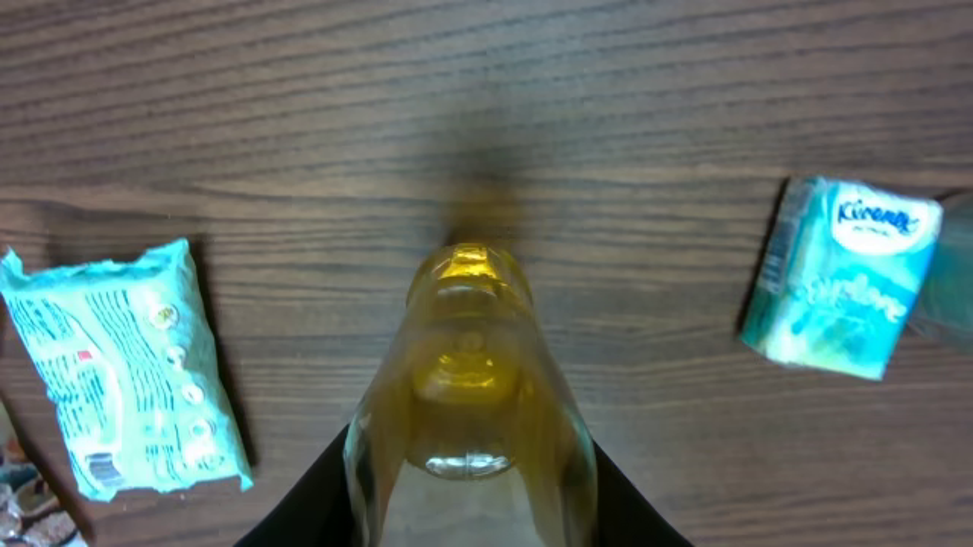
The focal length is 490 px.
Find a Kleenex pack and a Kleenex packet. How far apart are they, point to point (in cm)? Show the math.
Kleenex pack: pixel (853, 240), depth: about 19.0 cm
Kleenex packet: pixel (110, 319), depth: about 20.2 cm
Difference across the image: about 30.0 cm
Depth difference = 20.2 - 19.0 = 1.2 cm
Distance = sqrt(difference across the image^2 + depth difference^2) = sqrt(30.0^2 + 1.2^2) = 30.0 cm
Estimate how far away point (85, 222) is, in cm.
22.2
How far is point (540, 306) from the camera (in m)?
0.225
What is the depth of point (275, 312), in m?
0.230
